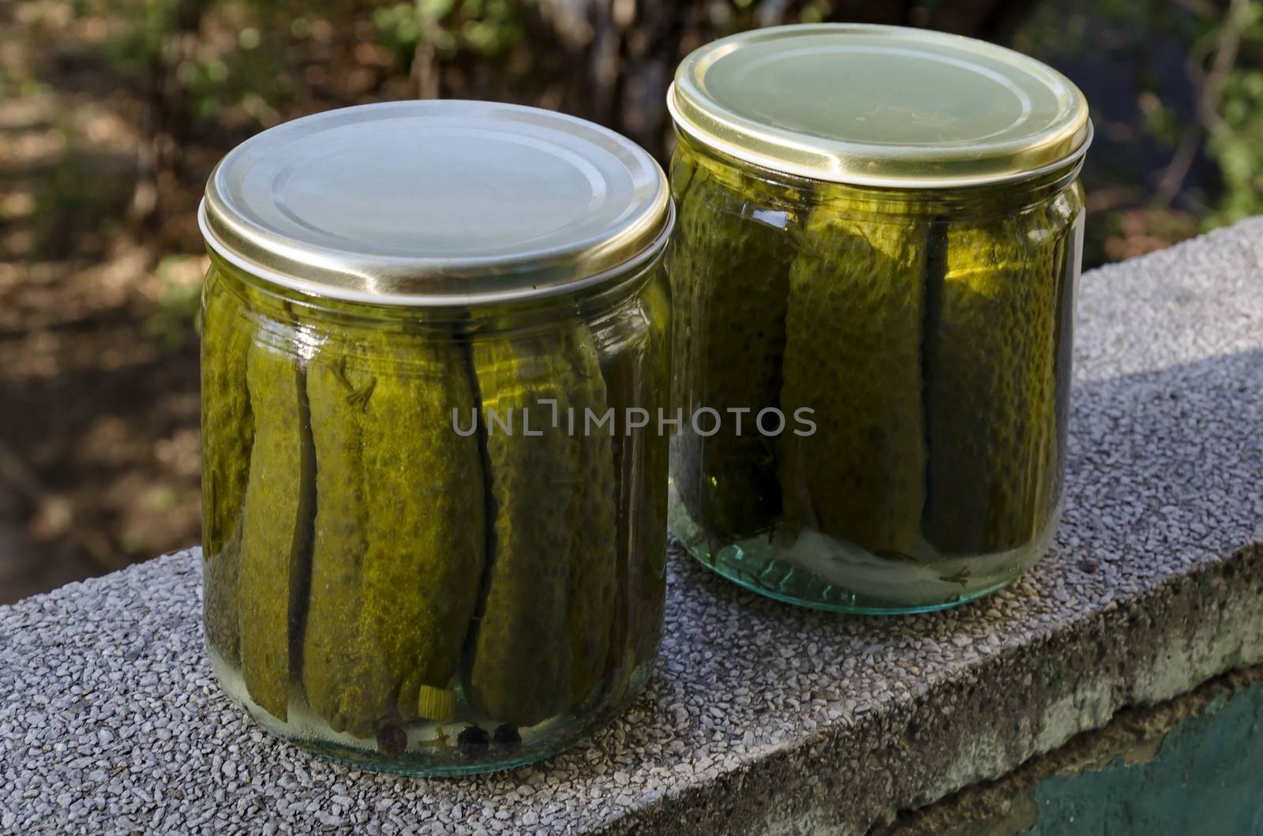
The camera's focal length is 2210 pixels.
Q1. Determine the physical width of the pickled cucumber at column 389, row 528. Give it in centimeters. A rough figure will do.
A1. ~3 centimeters

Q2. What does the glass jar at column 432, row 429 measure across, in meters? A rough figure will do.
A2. ~0.09 meters

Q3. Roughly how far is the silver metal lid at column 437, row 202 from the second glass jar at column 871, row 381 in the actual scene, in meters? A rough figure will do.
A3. ~0.10 meters

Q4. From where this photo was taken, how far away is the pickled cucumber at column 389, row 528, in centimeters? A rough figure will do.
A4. ~41 centimeters

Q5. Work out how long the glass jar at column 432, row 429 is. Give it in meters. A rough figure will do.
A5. ~0.13 meters

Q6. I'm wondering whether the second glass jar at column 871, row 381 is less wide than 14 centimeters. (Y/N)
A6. Y

